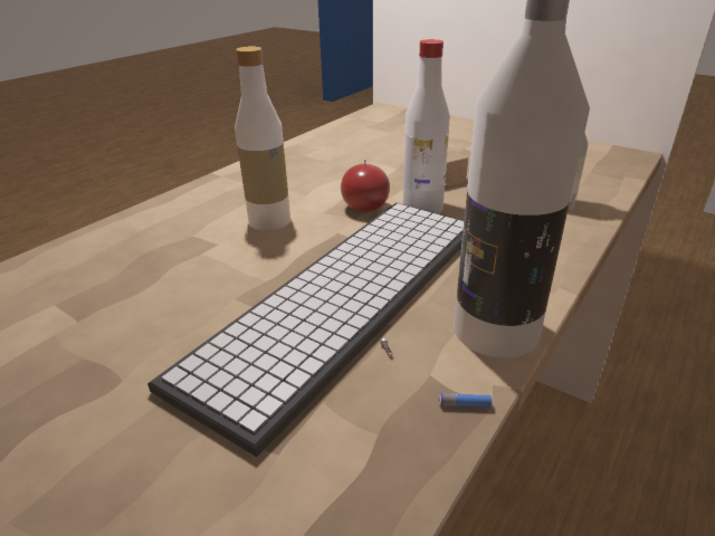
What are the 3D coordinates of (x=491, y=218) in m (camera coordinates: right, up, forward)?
(0.112, 0.042, 0.442)

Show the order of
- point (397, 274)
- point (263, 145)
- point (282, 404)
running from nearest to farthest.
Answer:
point (282, 404) < point (397, 274) < point (263, 145)

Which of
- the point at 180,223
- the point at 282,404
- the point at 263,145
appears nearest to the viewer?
the point at 282,404

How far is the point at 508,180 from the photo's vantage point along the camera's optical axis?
41.7 cm

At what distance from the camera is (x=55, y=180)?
2532 millimetres

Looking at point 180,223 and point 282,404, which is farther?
point 180,223

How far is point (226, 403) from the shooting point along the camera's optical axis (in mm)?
448

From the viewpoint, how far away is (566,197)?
43.3 centimetres

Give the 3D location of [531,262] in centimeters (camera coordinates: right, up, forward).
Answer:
(15.0, 0.4, 45.3)

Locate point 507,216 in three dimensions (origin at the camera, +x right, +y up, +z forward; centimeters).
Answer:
(12.3, 4.3, 43.2)

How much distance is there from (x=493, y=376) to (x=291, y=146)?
2.205 ft

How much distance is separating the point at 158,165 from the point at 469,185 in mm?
2500

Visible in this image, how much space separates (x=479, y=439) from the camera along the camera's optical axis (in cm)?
43.1

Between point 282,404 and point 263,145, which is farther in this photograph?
point 263,145

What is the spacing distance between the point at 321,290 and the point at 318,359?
108mm

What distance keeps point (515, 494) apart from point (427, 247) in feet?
2.304

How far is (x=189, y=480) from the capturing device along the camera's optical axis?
406 mm

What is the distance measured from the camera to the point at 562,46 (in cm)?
38.4

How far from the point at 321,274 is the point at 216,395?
20.6cm

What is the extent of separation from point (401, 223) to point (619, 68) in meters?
0.550

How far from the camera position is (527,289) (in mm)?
469

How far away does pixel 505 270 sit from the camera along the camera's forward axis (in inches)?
18.08
